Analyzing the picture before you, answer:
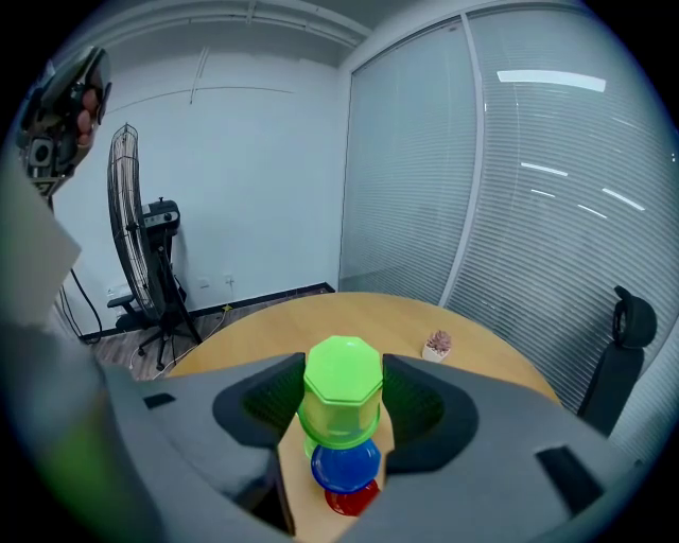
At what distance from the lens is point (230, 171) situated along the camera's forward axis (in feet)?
3.432

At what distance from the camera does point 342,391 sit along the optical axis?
3.49 inches

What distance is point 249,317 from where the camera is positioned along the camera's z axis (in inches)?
17.47

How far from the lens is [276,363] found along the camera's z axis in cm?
8.6

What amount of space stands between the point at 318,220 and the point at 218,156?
107.3 cm

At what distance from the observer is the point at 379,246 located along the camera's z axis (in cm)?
117.2

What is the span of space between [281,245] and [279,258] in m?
0.134

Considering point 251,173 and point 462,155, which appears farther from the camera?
point 251,173

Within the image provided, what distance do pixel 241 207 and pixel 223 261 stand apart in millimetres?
550

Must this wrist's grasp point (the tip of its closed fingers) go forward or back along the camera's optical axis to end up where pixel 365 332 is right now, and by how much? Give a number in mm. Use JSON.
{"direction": "forward", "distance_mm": 326}

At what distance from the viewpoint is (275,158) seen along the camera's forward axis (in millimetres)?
1137

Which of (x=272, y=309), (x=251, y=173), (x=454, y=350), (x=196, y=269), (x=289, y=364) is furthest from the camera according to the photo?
(x=196, y=269)

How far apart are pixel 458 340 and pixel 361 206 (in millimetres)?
1161

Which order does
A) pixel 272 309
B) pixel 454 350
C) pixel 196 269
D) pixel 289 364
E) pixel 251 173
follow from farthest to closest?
pixel 196 269
pixel 251 173
pixel 272 309
pixel 454 350
pixel 289 364

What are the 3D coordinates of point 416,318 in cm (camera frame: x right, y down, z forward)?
(25.3, 14.5, 49.8)

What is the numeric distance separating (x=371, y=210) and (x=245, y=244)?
3.832ft

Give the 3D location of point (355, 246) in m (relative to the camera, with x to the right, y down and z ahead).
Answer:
(0.134, -0.260, 1.420)

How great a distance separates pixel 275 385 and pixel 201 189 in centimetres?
167.8

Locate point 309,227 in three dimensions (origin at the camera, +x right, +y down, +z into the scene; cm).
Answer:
(-30.7, -46.3, 148.9)

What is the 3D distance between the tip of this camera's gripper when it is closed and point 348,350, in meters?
0.013

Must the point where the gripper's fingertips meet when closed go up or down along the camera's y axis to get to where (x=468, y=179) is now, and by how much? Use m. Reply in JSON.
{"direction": "up", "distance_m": 0.496}

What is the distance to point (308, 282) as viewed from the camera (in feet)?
5.754

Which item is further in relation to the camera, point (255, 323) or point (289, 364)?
point (255, 323)

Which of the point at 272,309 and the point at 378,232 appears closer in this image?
the point at 272,309

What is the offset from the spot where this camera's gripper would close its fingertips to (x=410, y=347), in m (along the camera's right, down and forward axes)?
(0.191, 0.139, 0.280)

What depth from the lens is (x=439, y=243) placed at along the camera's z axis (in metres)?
0.766

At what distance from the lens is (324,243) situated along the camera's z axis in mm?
1612
